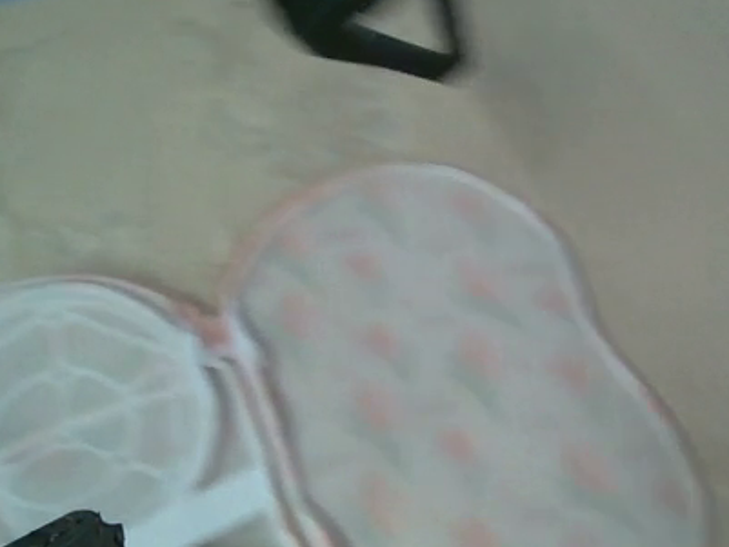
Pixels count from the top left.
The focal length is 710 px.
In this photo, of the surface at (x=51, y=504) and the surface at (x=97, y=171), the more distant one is the surface at (x=97, y=171).
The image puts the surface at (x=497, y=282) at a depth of 413 mm.
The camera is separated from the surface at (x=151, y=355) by 399 mm.
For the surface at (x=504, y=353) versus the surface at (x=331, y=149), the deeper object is the surface at (x=331, y=149).
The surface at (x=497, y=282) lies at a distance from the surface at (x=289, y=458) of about 153 mm.
